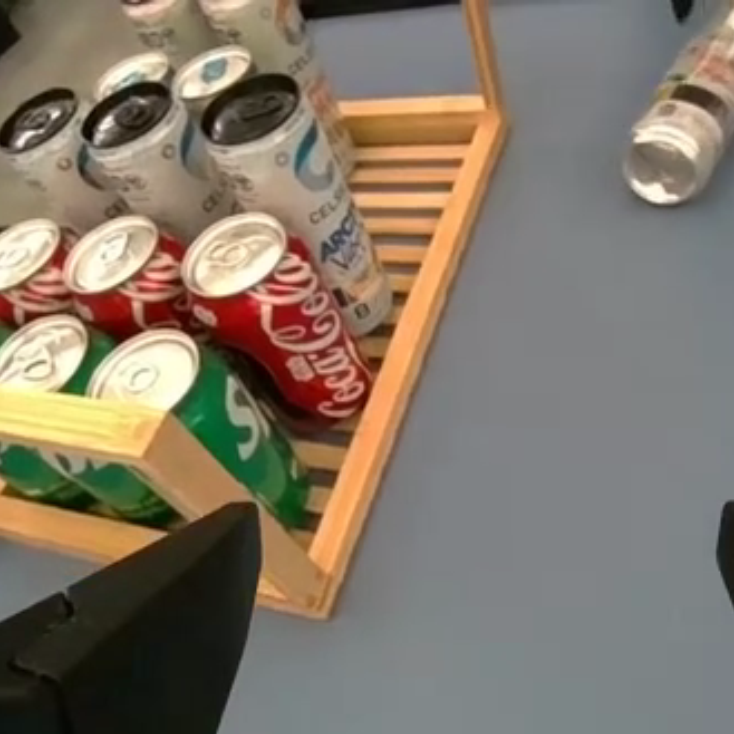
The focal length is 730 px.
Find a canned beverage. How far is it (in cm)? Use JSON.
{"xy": [271, 152], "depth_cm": 33.3}
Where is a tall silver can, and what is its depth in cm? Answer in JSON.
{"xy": [681, 132], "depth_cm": 40.8}
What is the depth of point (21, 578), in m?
0.398
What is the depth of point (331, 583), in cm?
34.5
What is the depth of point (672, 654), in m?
0.308
